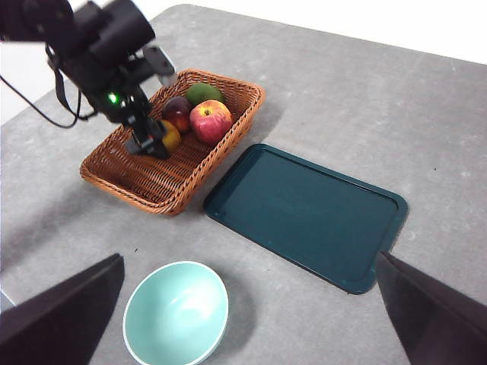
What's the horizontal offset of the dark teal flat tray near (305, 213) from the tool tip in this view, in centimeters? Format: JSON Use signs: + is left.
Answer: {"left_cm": -8.1}
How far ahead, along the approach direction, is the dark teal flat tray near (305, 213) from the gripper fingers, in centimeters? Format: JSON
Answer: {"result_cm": 34.2}
